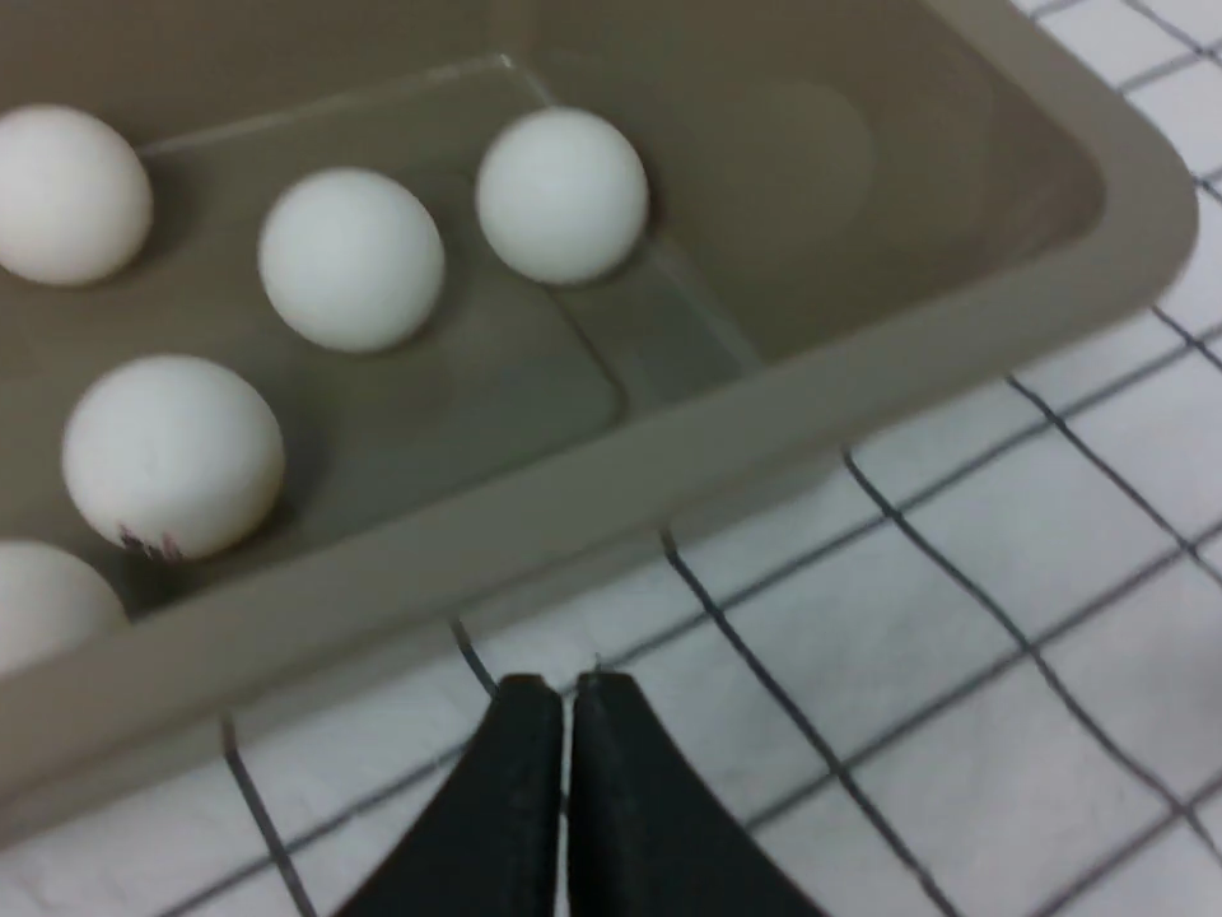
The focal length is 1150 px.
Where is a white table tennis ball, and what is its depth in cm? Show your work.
Location: (51, 176)
Opposite edges: (56, 106), (56, 284)
Size in pixels = 284 - 106 = 178 px
Real size ≈ 4.2 cm
Depth = focal length · real size / size in pixels = 1150 · 4.2 / 178 = 27.1 cm
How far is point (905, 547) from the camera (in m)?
0.252
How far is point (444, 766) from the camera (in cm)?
21.9
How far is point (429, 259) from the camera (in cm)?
26.1
